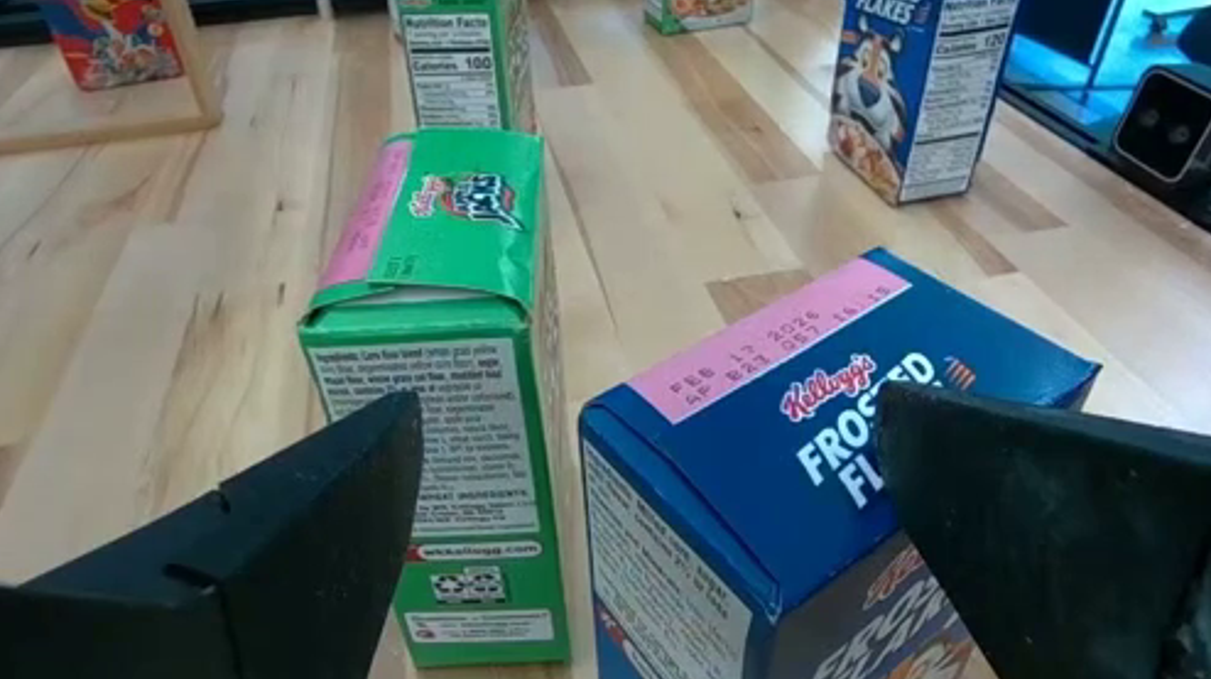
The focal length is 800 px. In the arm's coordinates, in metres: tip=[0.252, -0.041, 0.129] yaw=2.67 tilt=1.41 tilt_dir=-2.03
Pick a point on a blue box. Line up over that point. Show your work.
Blue box: pixel (834, 449)
Spot straight below the gripper: (644, 463)
Gap right in the image ~ 0.028 m
Gap up in the image ~ 0.001 m
Image right, in the arm's axes = (cos(yaw), sin(yaw)) = (cos(2.67), sin(2.67)) = (-0.891, 0.454)
Image up, in the arm's axes = (-sin(yaw), cos(yaw)) = (-0.454, -0.891)
Move = gap right * image right + gap up * image up = 0.028 * (-0.891, 0.454) + 0.001 * (-0.454, -0.891) = (-0.025, 0.012) m
Goal = tip + move = (0.252, -0.041) + (-0.025, 0.012) = (0.227, -0.029) m
Distance to move = sqrt((-0.025)**2 + 0.012**2) = 0.028 m
Already lined up (within 0.02 m)? 0.028 >= 0.02, so no
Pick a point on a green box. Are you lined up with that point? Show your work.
Green box: pixel (442, 368)
Spot straight below the gripper: (644, 463)
Gap right in the image ~ -0.035 m
Gap up in the image ~ 0.036 m
Image right, in the arm's axes = (cos(yaw), sin(yaw)) = (cos(2.67), sin(2.67)) = (-0.891, 0.454)
Image up, in the arm's axes = (-sin(yaw), cos(yaw)) = (-0.454, -0.891)
Move = gap right * image right + gap up * image up = -0.035 * (-0.891, 0.454) + 0.036 * (-0.454, -0.891) = (0.015, -0.048) m
Goal = tip + move = (0.252, -0.041) + (0.015, -0.048) = (0.267, -0.089) m
Distance to move = sqrt(0.015**2 + (-0.048)**2) = 0.050 m
Lined up (within 0.02 m)? 0.050 >= 0.02, so no
